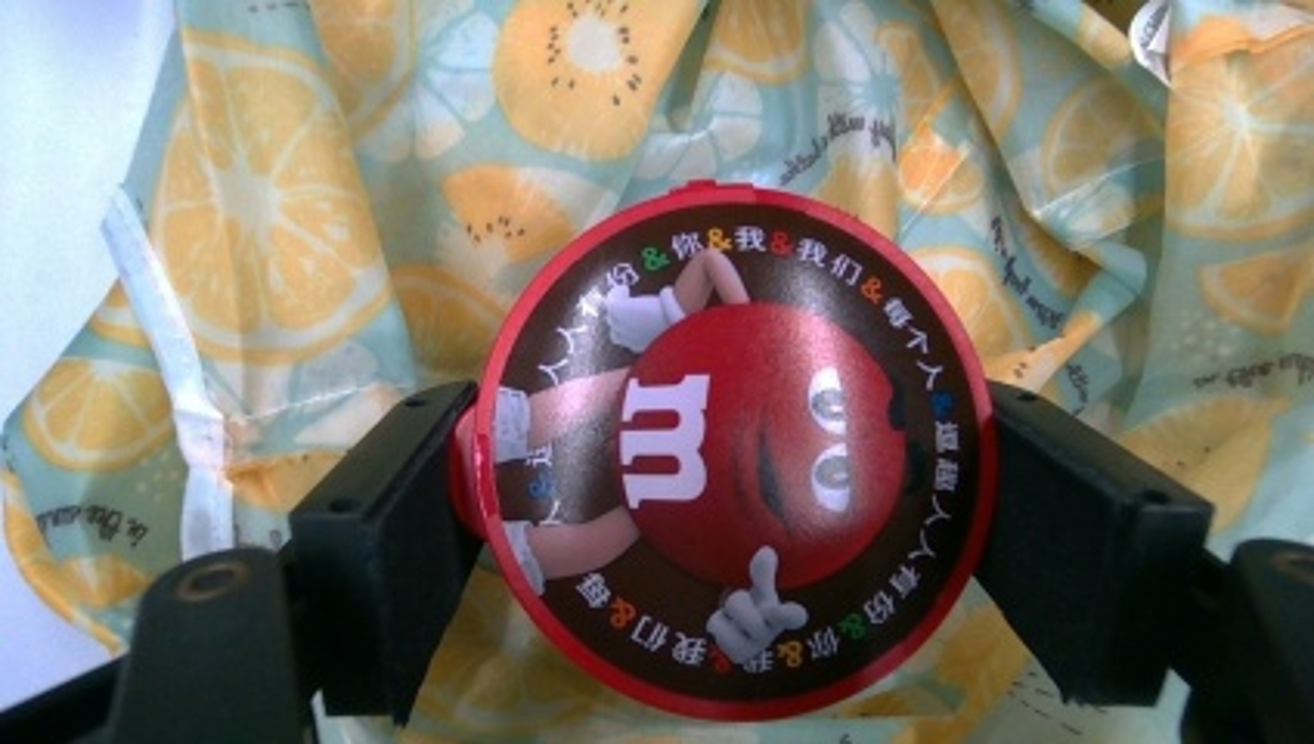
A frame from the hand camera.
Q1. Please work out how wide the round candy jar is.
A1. 0.063 m

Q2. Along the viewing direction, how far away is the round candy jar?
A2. 0.081 m

